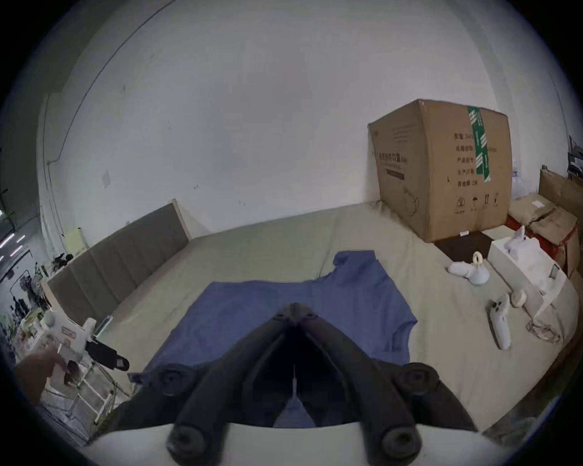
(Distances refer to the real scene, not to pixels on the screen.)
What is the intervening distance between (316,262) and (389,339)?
0.364 meters

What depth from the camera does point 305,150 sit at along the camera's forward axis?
39.50 inches

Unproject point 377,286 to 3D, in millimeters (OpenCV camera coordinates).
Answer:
(229, 142, 422)

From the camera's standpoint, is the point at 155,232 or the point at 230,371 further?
the point at 155,232

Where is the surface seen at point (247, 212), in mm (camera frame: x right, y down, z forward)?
(-315, -146, 1229)

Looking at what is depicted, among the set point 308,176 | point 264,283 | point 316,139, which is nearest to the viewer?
point 264,283

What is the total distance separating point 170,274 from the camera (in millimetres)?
822

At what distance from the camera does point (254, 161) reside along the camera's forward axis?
1.067m

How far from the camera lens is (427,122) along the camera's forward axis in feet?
1.179

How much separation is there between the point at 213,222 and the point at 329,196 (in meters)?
0.895

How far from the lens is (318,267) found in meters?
0.578

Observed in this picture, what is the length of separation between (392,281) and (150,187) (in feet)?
6.065

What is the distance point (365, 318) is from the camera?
351 millimetres

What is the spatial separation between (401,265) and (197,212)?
4.549ft

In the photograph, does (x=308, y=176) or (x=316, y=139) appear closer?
(x=316, y=139)

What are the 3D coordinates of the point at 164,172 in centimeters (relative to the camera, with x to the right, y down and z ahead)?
(-105.8, -49.9, 116.8)

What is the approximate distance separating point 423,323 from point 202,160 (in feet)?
4.684

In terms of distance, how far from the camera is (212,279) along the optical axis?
676mm

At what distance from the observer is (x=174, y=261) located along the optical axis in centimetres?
99.3

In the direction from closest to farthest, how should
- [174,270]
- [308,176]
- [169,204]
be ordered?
[174,270] → [308,176] → [169,204]

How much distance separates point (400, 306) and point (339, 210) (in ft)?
2.525

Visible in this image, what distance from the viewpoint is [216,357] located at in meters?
0.327
